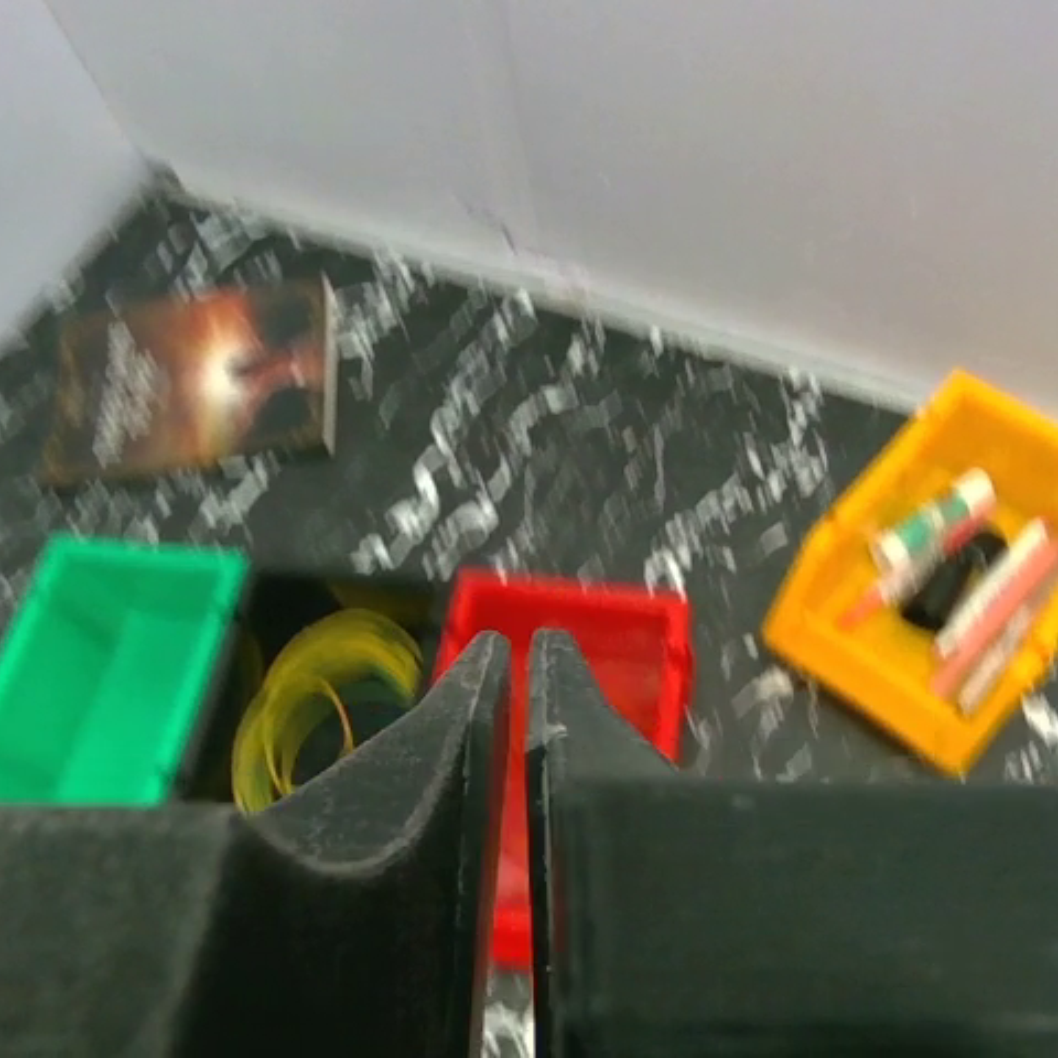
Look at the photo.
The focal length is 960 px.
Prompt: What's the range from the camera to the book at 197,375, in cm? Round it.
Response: 69 cm

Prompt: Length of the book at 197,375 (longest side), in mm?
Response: 212 mm

